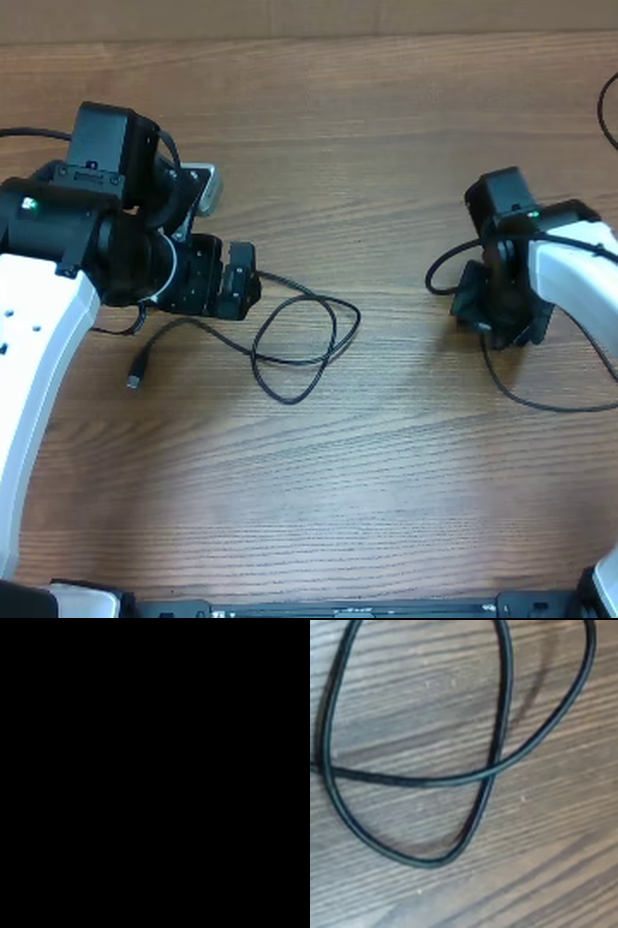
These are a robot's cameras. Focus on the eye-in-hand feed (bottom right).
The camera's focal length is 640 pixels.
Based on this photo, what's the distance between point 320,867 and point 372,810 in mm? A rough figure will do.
They're about 35 mm apart.

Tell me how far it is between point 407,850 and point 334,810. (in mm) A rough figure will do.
That's roughly 41 mm.

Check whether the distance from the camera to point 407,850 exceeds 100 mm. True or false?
True.

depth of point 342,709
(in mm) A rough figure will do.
About 285 mm.

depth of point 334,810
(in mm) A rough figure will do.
Point 334,810 sits about 292 mm away.

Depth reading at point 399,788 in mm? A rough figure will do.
301 mm, roughly.

